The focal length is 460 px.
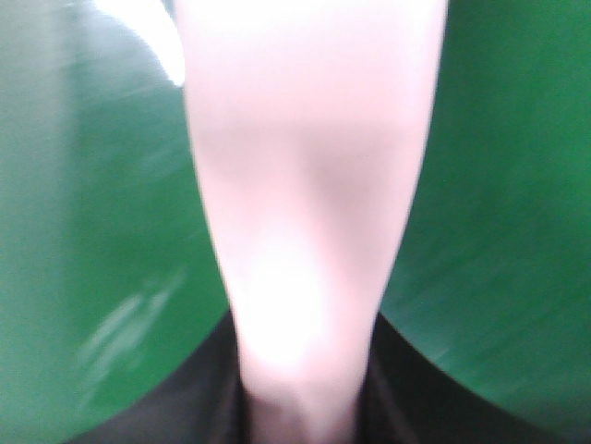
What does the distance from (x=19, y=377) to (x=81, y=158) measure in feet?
0.395

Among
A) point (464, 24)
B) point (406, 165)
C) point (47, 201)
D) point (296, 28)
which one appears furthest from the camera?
point (47, 201)

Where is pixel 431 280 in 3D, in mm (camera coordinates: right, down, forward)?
(63, 34, 211)

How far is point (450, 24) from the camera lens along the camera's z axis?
0.177m

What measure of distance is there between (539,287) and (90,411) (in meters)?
0.228

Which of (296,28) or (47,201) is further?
(47,201)

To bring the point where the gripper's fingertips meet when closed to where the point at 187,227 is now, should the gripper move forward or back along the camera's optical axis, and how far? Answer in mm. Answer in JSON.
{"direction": "forward", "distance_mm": 84}

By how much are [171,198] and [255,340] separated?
13.2cm

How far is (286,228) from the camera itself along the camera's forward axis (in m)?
0.083

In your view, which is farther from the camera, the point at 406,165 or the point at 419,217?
the point at 419,217

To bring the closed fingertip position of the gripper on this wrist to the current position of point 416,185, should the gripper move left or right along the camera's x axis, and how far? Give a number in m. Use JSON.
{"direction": "right", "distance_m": 0.052}

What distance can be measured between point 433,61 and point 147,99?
0.370 ft

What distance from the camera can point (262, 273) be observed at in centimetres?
8.2

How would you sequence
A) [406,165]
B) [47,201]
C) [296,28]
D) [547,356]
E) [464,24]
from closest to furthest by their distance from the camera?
[296,28] < [406,165] < [464,24] < [47,201] < [547,356]

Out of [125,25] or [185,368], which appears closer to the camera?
[185,368]

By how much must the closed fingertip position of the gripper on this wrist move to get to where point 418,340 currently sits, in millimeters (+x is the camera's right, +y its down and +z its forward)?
(59, 34, 101)

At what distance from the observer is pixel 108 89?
0.611 ft

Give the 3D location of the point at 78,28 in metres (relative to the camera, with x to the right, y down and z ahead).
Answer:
(-0.085, -0.070, 0.180)

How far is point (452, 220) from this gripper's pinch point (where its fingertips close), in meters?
0.110

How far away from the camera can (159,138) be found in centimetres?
19.2

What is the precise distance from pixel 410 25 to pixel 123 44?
0.447 ft

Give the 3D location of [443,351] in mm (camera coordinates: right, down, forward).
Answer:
(72, 70, 223)

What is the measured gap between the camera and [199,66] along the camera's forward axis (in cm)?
7.9

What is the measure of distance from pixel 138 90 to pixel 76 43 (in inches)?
1.15

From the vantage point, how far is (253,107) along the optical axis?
78 millimetres

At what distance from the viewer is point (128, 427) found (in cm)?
6.4

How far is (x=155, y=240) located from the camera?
20.6 cm
